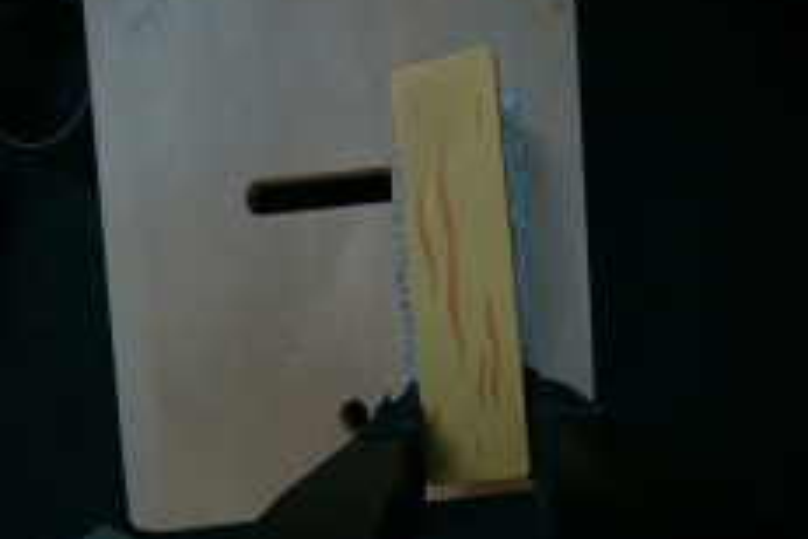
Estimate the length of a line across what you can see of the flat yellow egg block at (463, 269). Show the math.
Real span ≈ 2.4 cm
Opposite edges: (405, 275), (513, 265)
Span in pixels = √((513 - 405)² + (275 - 265)²) = 108 px
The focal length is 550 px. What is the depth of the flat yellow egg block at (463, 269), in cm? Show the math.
Depth = focal length · real span / span in pixels = 550 · 2.4 / 108 = 12.2 cm
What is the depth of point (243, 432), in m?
0.167
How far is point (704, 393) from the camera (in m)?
0.297
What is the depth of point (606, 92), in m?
0.291
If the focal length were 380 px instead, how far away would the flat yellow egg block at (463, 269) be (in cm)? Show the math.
Depth = focal length · real span / span in pixels = 380 · 2.4 / 108 = 8.4 cm
